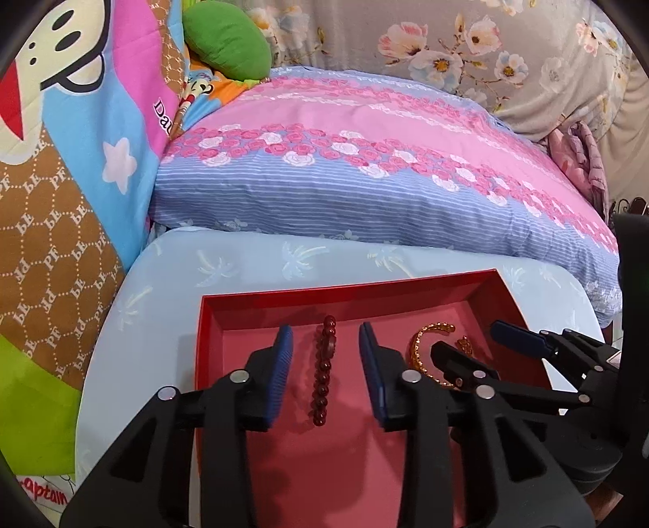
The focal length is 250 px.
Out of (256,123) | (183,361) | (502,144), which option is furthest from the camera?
(502,144)

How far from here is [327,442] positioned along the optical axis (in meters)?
0.135

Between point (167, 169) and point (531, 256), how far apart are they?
1.774 feet

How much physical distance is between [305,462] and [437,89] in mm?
1120

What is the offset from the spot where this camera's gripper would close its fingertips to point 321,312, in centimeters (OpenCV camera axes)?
(-0.2, 0.1, 4.8)

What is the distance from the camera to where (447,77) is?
69.3 centimetres

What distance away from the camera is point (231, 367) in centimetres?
16.1

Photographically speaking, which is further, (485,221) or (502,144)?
(502,144)

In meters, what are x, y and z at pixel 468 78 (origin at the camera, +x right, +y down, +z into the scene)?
(0.577, -0.743, 0.667)

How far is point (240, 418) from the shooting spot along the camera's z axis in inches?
2.46

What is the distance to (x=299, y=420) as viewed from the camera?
143 mm

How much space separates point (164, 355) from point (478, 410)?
0.204 metres

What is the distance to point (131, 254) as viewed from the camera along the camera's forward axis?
0.704ft

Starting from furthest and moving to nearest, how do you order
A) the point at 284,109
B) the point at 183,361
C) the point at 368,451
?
the point at 284,109 → the point at 183,361 → the point at 368,451

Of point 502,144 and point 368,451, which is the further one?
point 502,144

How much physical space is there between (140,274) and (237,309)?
0.448ft

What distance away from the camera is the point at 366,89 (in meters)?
0.601

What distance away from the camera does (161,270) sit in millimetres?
209

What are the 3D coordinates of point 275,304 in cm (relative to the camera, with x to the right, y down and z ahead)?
(-3.2, 2.7, 16.2)

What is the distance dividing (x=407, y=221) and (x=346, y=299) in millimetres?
159

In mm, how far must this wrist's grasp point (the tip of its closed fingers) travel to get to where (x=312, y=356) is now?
55

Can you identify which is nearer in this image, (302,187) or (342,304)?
(342,304)

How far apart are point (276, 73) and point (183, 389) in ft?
2.940

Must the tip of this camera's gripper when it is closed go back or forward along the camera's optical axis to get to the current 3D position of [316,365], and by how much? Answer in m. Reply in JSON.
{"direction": "forward", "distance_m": 0.037}

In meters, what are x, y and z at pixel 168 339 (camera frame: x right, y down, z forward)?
(-0.127, 0.061, 0.168)

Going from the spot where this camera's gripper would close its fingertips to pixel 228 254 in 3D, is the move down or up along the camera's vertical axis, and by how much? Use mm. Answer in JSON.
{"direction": "up", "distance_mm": 44}

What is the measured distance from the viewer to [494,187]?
1.044ft
